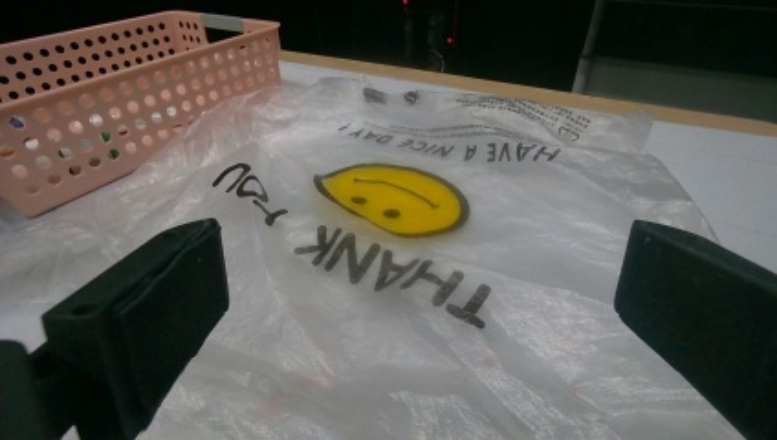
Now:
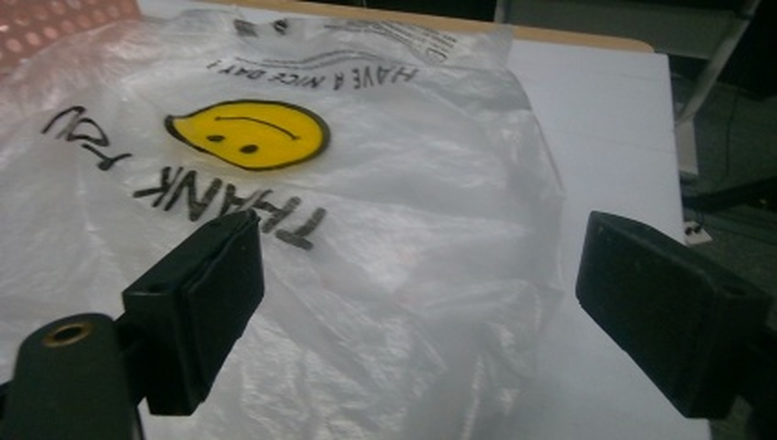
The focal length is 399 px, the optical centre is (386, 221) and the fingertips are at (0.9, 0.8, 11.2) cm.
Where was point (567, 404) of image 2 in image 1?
out of view
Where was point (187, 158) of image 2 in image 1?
[342, 219]
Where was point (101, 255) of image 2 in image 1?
[286, 312]
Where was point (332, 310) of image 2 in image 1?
[517, 397]
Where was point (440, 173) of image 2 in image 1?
[592, 256]
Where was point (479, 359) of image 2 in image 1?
out of view
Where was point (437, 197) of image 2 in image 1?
[598, 283]
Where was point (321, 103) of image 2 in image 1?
[453, 172]
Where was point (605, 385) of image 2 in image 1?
out of view
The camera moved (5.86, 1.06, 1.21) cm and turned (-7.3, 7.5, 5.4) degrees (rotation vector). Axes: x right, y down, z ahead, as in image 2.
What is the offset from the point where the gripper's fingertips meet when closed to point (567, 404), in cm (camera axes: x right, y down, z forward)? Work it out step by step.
Same point in image 1: out of view, so can't triangulate
Depth ≈ 14.0 cm
Right of the camera = (x - centre x) * depth / focal length = (567 - 386) * 14.0 / 399 = 6.4 cm
Down from the camera = (y - centre y) * depth / focal length = (404 - 221) * 14.0 / 399 = 6.4 cm
Offset = (right, down, depth) - fingertips = (6.4, 6.4, 14.0) - (0.9, 0.8, 11.2) = (5.5, 5.6, 2.8) cm
Between the fingers? no
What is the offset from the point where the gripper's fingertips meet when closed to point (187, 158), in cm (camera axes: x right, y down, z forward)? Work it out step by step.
Same point in image 1: (342, 219)
Lens distortion: small
Corrected for the turn = (342, 219) rotated by (7.3, -7.5, -5.4) degrees = (285, 174)
Disparity in x = 285 - 187 = 98 px
Pixels from centre = 285 - 386 = -101 px
Depth = (focal length * move right - pixels from centre * move ahead) / disparity = (399 * 5.86 - (-101) * 1.21) / 98 = (2338.14 - (-122.21)) / 98 = 2460.35 / 98 = 25.1 cm
Right of the camera = (x - centre x) * depth / focal length = (187 - 386) * 25.1 / 399 = -12.5 cm
Down from the camera = (y - centre y) * depth / focal length = (158 - 221) * 25.1 / 399 = -4.0 cm
Offset = (right, down, depth) - fingertips = (-12.5, -4.0, 25.1) - (0.9, 0.8, 11.2) = (-13.4, -4.8, 13.9) cm
Between the fingers? no
